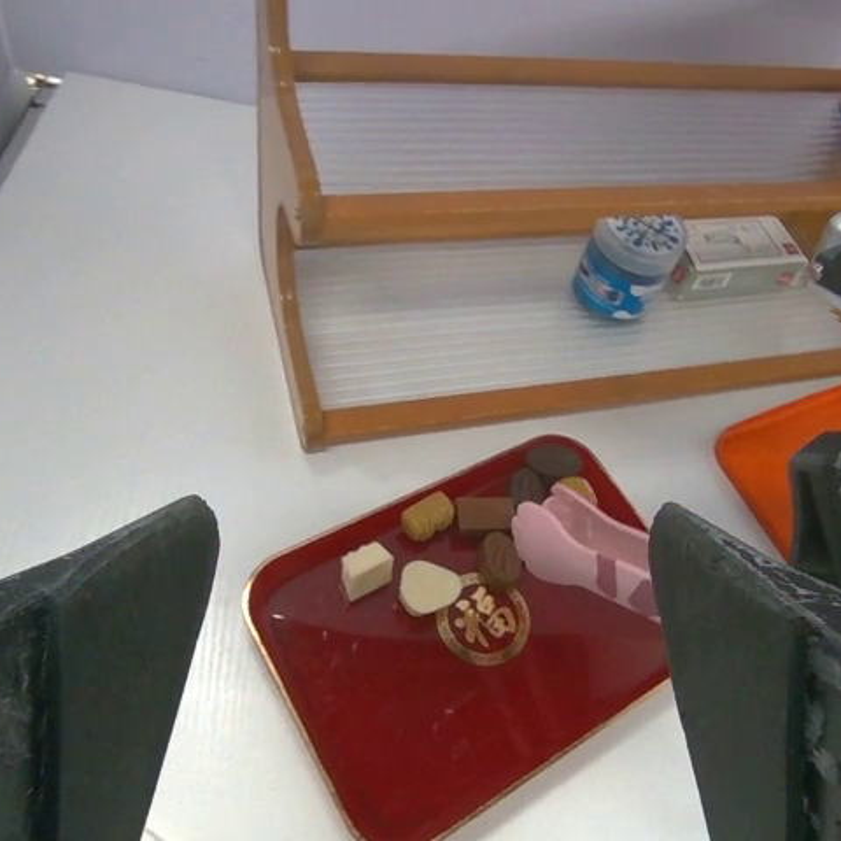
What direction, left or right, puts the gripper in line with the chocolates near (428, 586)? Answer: left
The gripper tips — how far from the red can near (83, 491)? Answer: I don't see the red can anywhere in the frame.
